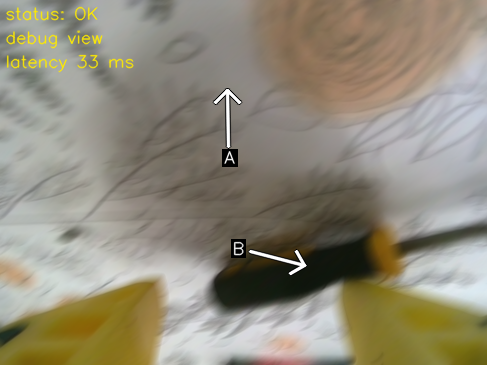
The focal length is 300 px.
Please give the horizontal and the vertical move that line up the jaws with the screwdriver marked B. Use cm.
1.7 centimeters to the right / 0.8 centimeters up
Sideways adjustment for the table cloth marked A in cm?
0.6 centimeters to the left
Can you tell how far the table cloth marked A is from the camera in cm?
6.8 centimeters
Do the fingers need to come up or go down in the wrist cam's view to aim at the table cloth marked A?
up
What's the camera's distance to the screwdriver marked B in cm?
9.3 centimeters
